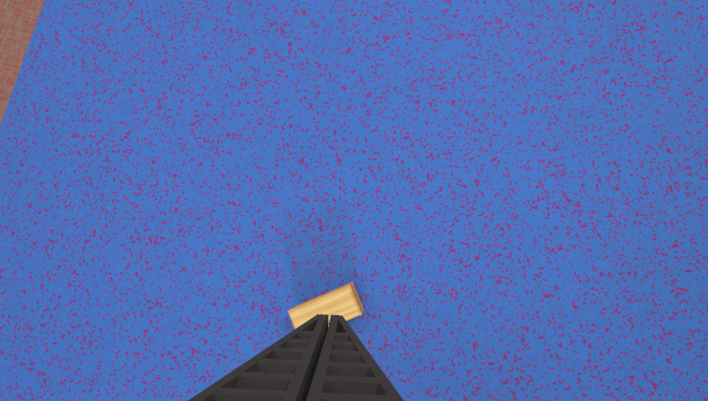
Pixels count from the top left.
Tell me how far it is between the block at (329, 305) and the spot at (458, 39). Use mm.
224 millimetres.
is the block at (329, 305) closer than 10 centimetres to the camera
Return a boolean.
False
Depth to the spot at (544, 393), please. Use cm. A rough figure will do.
28 centimetres.
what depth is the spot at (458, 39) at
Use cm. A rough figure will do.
32 centimetres.
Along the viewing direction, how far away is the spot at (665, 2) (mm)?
307 millimetres.
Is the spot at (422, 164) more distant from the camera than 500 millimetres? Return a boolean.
False
